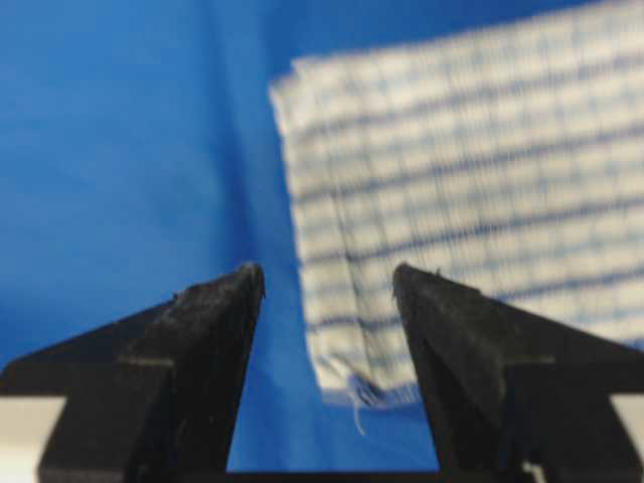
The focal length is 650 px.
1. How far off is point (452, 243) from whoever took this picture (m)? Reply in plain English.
Estimated at 0.265 m.
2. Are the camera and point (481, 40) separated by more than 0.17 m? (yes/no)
Yes
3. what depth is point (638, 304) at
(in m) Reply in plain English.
Estimated at 0.247 m.
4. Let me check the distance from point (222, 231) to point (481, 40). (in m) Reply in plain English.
About 0.140 m.
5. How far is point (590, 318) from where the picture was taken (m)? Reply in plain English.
Close to 0.249 m.
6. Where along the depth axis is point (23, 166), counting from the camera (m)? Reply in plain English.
Estimated at 0.319 m.
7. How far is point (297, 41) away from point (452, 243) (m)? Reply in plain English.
That's roughly 0.118 m.
